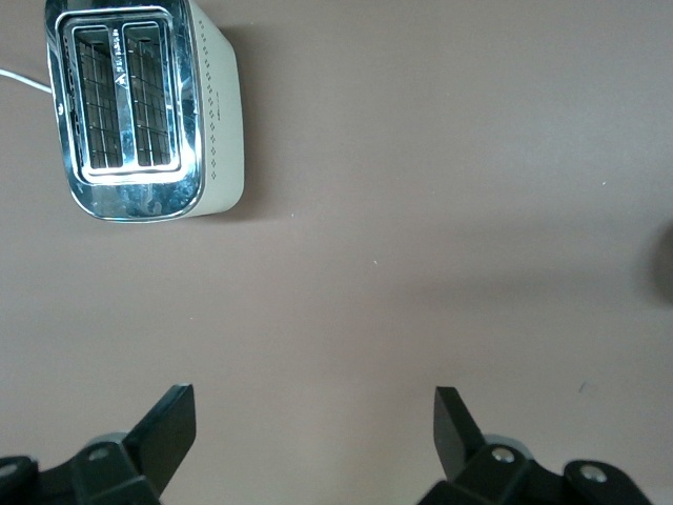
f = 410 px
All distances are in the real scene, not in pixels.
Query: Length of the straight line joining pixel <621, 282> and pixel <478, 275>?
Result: roughly 20.9 centimeters
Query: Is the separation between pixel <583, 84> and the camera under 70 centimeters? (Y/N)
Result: Y
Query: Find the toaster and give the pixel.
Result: <143, 110>
